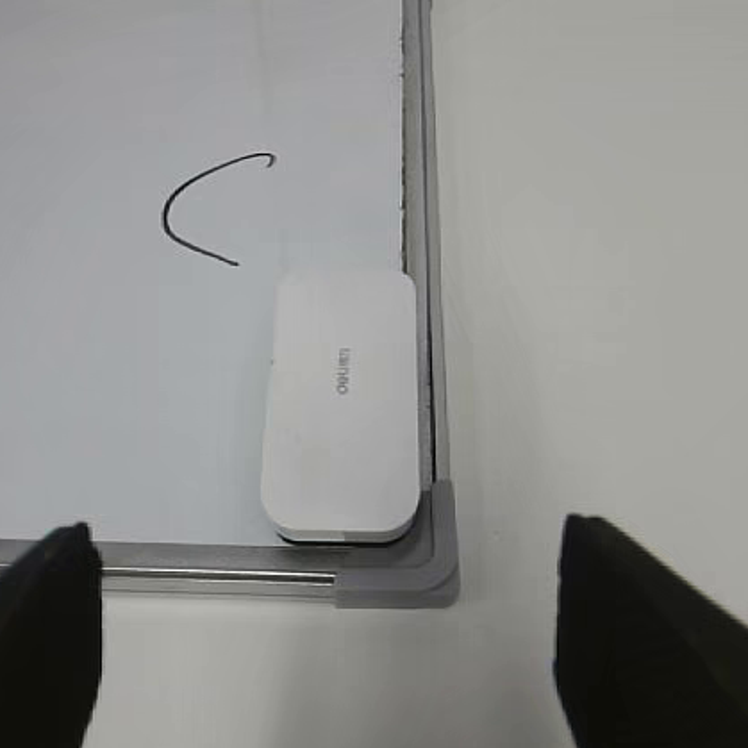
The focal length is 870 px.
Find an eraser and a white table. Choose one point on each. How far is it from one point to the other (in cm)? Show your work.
Eraser: at (340, 402), depth: about 35.2 cm
White table: at (652, 268), depth: about 42.4 cm
Offset across the image: about 16.4 cm
Depth offset = 42.4 - 35.2 = 7.2 cm
Straight-line distance = sqrt(offset across the image^2 + depth offset^2) = sqrt(16.4^2 + 7.2^2) = 17.9 cm
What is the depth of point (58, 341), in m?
0.40
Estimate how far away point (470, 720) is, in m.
0.31
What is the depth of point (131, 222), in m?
0.45
